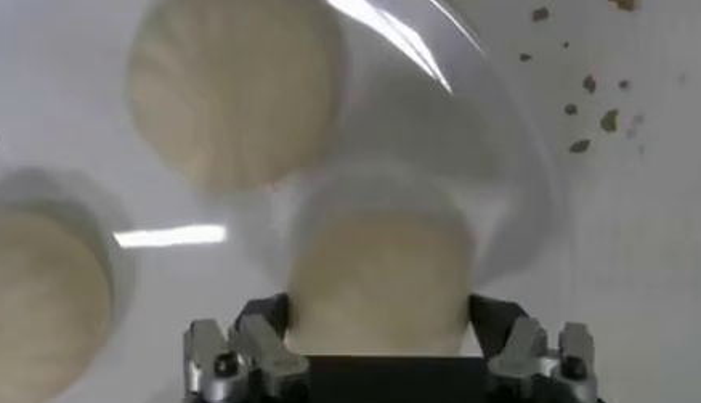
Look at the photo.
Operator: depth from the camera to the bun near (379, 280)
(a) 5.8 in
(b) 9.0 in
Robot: (b)
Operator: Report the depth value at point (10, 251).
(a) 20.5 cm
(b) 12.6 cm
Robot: (a)
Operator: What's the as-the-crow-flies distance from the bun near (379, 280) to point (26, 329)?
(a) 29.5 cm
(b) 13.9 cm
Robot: (b)
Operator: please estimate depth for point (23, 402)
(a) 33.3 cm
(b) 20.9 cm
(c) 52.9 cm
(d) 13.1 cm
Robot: (b)
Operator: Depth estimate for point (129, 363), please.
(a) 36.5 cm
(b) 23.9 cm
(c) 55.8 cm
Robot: (b)
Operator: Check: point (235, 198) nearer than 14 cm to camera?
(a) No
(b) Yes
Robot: (a)
